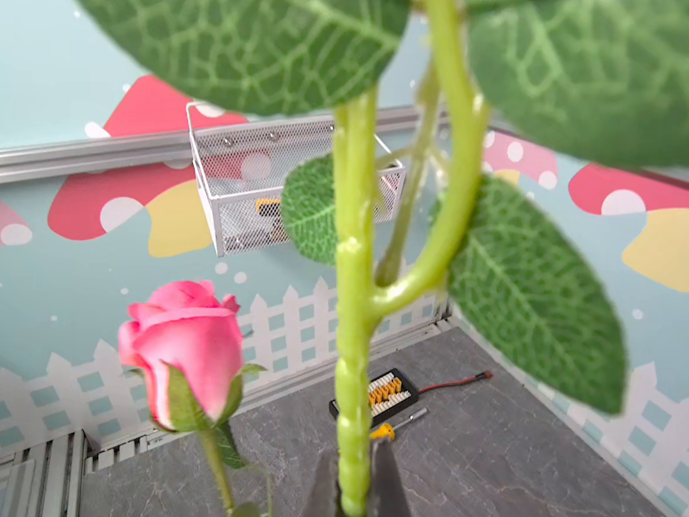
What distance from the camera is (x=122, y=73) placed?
1.556 ft

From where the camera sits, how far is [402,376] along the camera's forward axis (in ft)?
2.355

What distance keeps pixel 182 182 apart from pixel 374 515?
0.551m

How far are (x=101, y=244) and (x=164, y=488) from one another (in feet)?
1.091

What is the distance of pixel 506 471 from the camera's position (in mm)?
590

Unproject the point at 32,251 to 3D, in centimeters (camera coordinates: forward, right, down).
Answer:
(50.6, -39.7, -0.8)

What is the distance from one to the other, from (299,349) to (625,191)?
594mm

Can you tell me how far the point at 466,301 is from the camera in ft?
0.198

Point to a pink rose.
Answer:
[186, 348]

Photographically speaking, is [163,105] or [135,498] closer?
[163,105]

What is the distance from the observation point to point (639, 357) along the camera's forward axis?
0.567 meters

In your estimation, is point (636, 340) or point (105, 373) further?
point (105, 373)

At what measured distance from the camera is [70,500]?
21.77 inches

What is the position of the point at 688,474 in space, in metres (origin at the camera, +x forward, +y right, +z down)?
(0.540, 0.467, 0.274)

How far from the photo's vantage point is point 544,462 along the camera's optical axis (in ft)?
1.967

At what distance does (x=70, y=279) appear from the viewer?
54.2 centimetres

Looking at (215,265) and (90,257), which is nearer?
(90,257)

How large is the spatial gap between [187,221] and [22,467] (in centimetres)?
41.9
